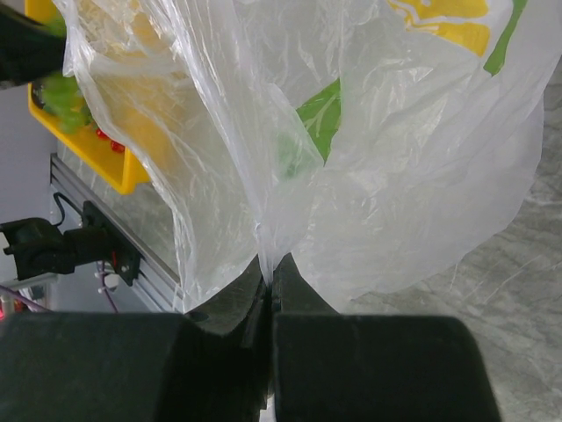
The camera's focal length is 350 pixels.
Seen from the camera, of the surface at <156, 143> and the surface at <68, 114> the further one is the surface at <68, 114>.
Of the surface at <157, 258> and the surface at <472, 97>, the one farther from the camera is the surface at <157, 258>.
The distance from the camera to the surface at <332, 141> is 27.0 cm.
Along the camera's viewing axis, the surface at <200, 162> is 23.3 cm out.
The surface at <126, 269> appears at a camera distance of 57.3 cm.
